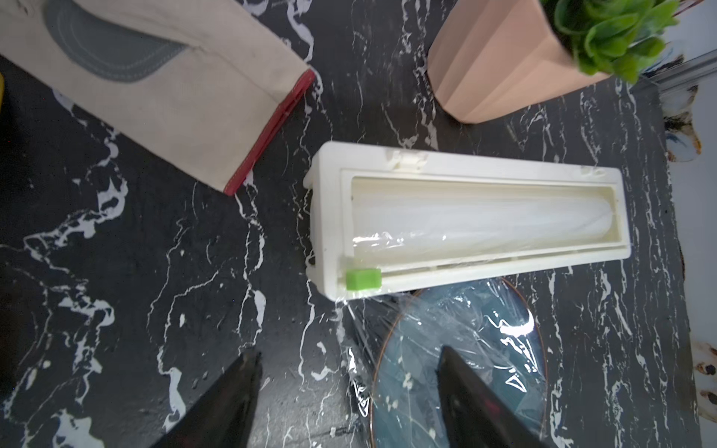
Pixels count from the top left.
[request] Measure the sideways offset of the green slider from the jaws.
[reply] 7 mm right
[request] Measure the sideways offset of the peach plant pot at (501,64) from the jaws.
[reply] 123 mm right
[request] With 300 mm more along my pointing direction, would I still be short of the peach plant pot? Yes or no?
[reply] No
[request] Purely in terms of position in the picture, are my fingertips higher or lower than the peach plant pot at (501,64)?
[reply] Lower
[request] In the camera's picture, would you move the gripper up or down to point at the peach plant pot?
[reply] Up
